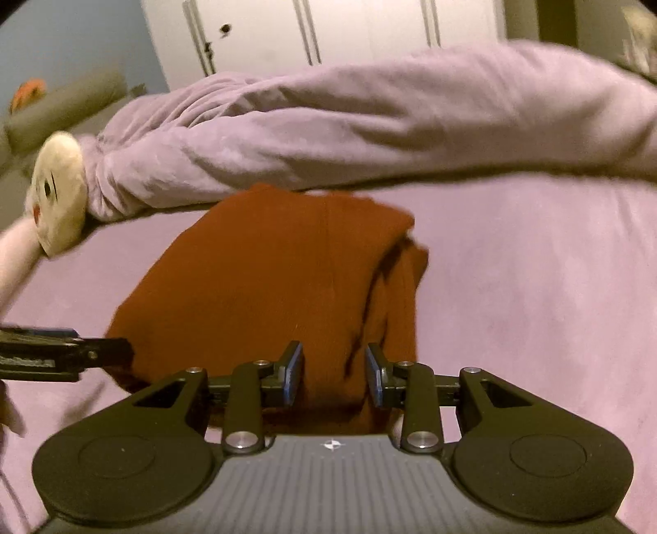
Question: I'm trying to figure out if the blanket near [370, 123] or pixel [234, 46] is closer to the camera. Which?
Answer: The blanket near [370, 123], it seems.

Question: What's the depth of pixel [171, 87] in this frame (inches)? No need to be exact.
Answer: Close to 74 inches.

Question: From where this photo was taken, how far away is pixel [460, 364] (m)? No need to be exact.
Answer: 0.18 metres.

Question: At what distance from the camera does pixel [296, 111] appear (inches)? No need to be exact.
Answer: 15 inches.

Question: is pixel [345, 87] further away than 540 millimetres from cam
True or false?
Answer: false

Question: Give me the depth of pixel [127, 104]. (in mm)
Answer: About 780 millimetres from the camera.

